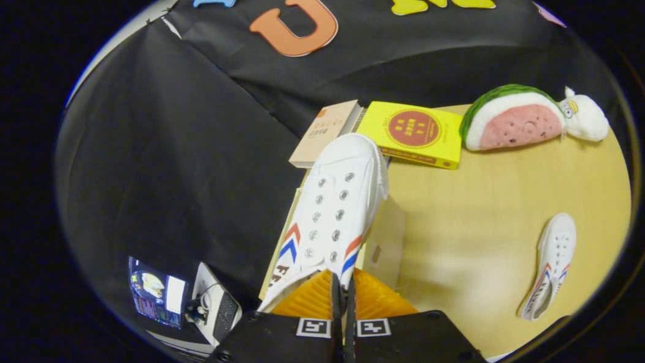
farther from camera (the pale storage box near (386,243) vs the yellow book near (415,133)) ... the yellow book
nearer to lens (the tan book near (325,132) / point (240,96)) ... the tan book near (325,132)
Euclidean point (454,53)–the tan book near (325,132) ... 49.0 cm
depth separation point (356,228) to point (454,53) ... 21.3 cm
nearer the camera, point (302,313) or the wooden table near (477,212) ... point (302,313)
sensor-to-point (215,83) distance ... 68.2 cm
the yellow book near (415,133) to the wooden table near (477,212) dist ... 26.0 cm
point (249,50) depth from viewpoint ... 57.8 cm
